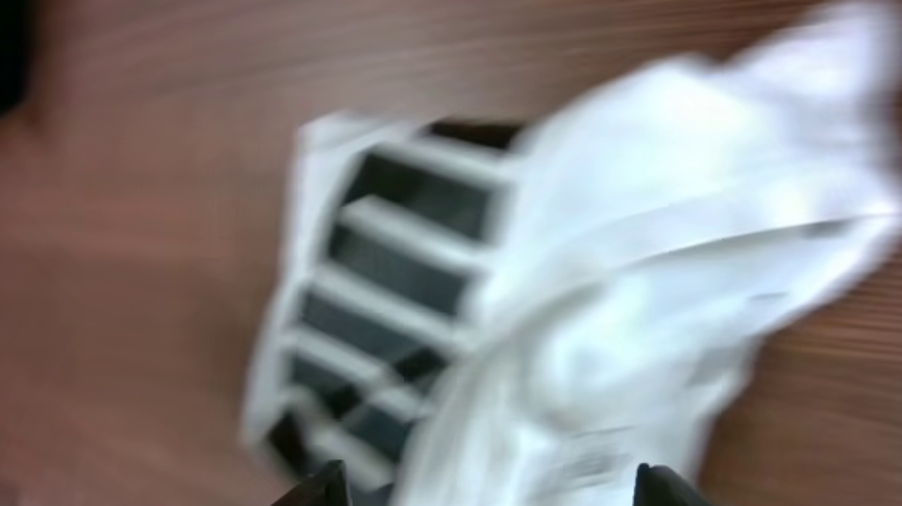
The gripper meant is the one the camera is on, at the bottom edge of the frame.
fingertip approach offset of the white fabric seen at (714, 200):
4 inches
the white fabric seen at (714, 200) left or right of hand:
Right
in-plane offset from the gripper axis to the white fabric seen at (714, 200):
Right 3 inches, then up 1 inch
